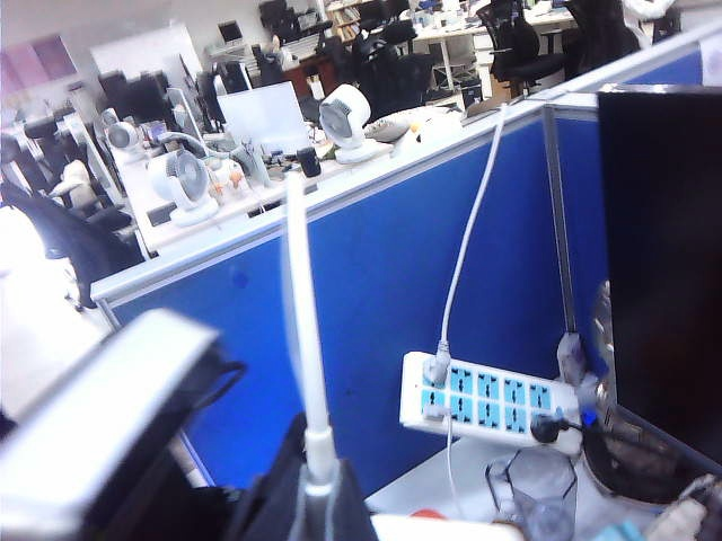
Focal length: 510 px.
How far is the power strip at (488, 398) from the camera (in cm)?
71.7
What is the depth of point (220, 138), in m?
2.630
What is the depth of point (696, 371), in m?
0.450
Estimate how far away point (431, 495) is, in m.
0.745
